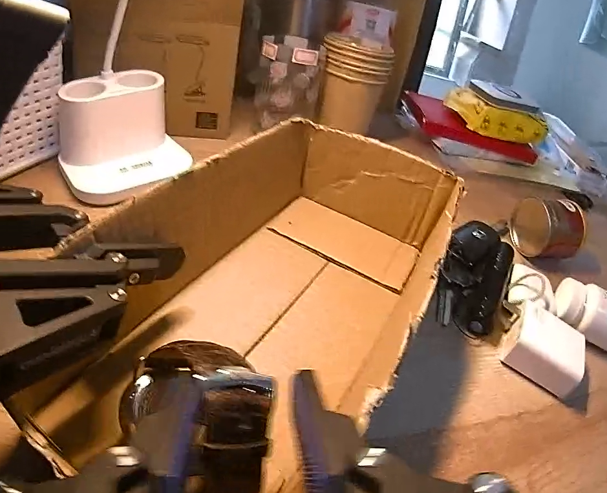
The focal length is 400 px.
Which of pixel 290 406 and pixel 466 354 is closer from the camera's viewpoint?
pixel 290 406

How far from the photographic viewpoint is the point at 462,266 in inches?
11.31

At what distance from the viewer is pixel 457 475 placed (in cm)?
16.8

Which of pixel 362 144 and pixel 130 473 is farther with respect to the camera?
pixel 362 144

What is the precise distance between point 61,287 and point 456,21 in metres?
2.522

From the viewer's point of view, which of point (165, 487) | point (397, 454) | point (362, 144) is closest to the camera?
point (165, 487)

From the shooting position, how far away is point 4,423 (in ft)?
0.431

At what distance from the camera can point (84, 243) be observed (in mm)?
147

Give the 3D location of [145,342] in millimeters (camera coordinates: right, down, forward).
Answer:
(-80, 49, 188)

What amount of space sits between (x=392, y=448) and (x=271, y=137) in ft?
0.652

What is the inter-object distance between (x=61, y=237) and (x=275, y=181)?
0.162 metres

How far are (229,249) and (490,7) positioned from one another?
244.8cm

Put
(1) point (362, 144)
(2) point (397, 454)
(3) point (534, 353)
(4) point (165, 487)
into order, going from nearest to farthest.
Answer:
1. (4) point (165, 487)
2. (2) point (397, 454)
3. (3) point (534, 353)
4. (1) point (362, 144)

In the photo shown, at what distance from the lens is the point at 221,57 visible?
0.331m

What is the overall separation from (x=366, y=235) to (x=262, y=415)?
0.625ft

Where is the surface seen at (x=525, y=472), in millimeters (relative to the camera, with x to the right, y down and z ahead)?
(130, 121, 172)

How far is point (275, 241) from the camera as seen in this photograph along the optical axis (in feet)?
0.888

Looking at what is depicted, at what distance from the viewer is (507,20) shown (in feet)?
5.856

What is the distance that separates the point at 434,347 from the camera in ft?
0.758

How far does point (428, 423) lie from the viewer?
7.45 inches

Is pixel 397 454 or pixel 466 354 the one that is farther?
pixel 466 354

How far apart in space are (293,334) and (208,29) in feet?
0.892

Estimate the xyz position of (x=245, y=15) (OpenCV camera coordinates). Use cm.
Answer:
(-5.8, -27.3, 41.0)
